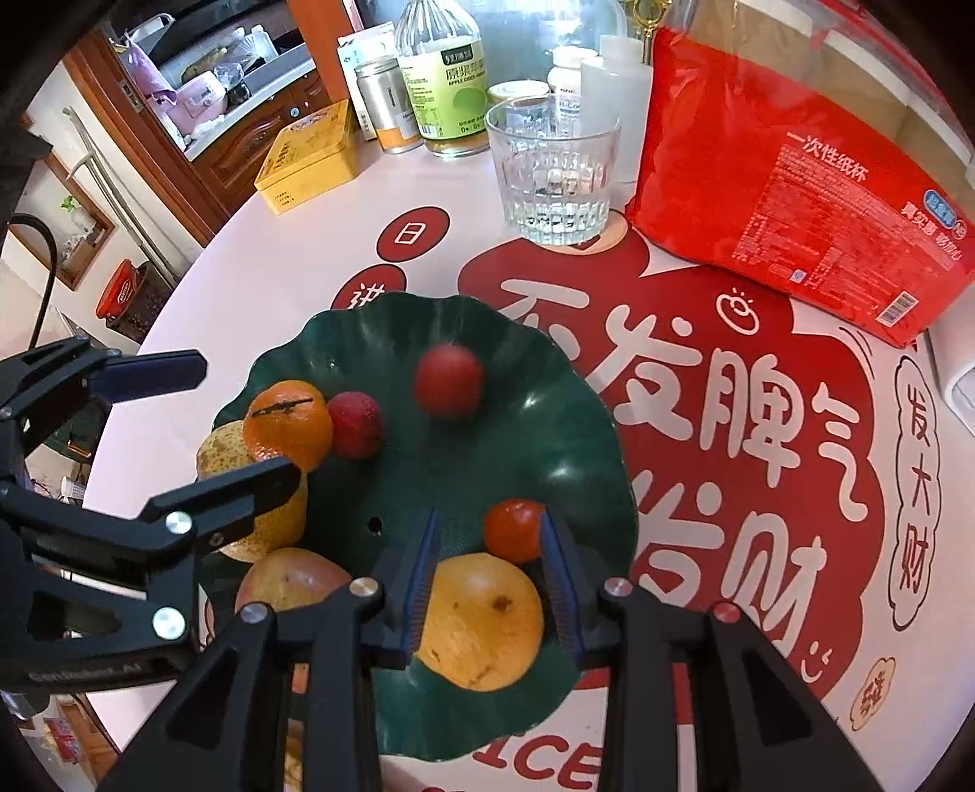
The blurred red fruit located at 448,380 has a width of 1.3 inches.
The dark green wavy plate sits 6.7 inches from the camera.
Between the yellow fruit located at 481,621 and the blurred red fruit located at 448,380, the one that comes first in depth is the yellow fruit.
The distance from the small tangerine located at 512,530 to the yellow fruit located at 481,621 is 1.7 inches.
